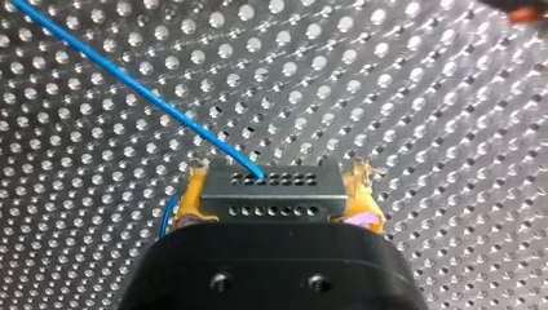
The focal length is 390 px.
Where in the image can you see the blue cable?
(129,83)

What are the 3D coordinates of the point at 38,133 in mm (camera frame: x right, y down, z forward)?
(-194, -21, 322)

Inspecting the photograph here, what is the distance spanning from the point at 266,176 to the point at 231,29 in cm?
16.2

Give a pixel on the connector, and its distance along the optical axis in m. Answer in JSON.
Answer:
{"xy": [272, 187], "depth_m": 0.118}

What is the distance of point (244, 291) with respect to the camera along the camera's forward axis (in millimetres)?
70

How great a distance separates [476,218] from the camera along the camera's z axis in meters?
0.298

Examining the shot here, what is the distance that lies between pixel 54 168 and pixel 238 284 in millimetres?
322

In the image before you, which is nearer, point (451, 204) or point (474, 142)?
point (474, 142)

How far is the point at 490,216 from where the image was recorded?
295 millimetres

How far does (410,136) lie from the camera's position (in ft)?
0.898

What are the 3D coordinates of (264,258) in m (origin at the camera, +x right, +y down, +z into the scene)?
(-0.002, 0.020, 0.076)

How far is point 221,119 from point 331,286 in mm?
230

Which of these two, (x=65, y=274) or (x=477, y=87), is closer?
(x=477, y=87)

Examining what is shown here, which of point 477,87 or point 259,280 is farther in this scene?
point 477,87

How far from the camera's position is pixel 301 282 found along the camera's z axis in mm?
71

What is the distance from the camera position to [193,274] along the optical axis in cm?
7.4

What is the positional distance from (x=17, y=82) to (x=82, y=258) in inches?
7.27

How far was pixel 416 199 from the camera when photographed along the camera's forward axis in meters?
0.298

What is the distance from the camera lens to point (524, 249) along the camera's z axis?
0.305 m
